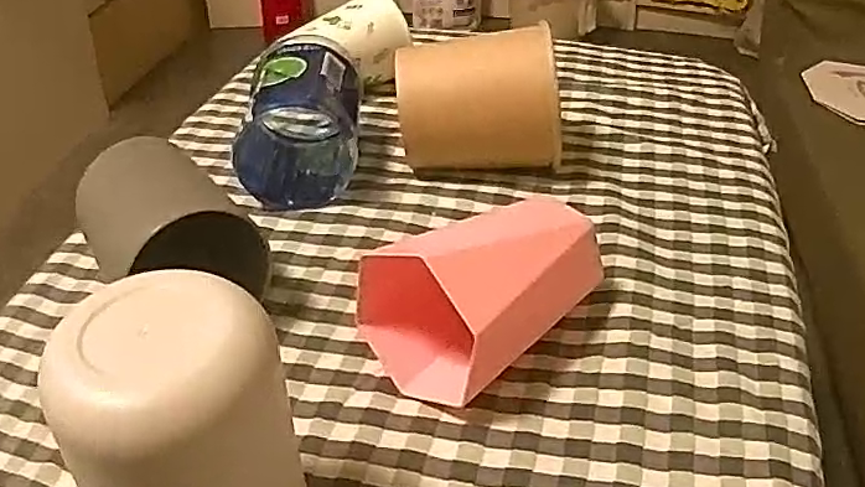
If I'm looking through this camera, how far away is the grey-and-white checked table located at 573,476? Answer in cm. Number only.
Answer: 27.8
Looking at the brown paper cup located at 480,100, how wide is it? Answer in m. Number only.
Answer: 0.088
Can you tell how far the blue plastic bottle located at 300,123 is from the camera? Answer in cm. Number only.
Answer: 38.2
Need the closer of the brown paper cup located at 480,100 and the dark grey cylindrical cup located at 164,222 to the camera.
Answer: dark grey cylindrical cup
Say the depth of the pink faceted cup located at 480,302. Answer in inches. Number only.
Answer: 10.8
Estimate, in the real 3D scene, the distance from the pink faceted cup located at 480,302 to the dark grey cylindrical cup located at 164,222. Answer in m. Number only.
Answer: 0.131
